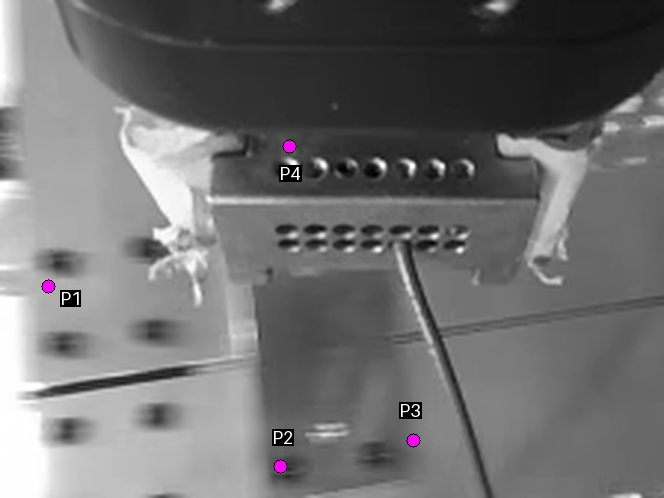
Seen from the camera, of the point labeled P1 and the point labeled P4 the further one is the point labeled P1.
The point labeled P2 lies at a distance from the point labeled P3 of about 0.05 m.
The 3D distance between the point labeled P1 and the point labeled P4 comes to 0.25 m.
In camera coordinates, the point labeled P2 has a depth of 0.33 m.
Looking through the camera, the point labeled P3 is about 0.34 m away.
